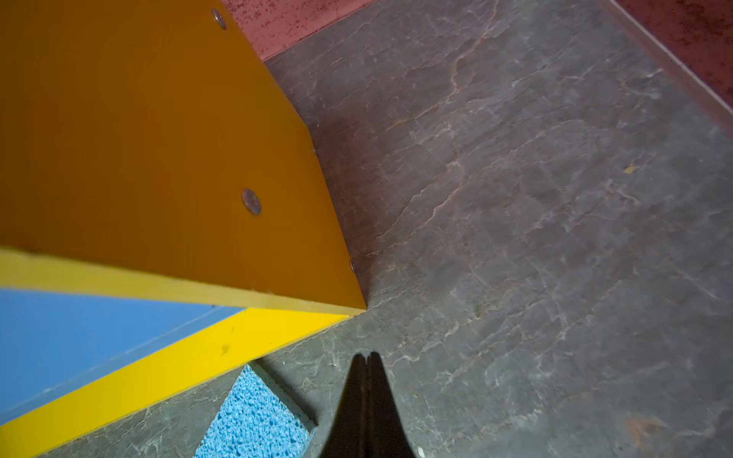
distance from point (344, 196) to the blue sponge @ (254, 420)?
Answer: The distance is about 7.4 inches.
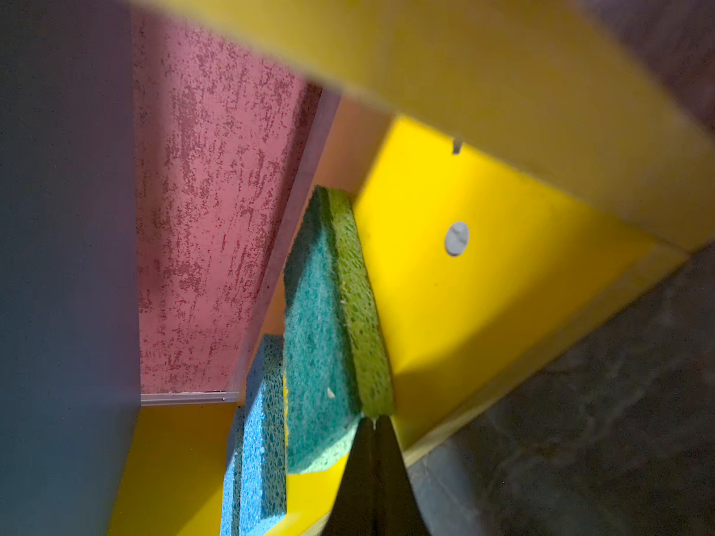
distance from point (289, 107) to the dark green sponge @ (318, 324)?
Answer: The distance is about 11.9 inches.
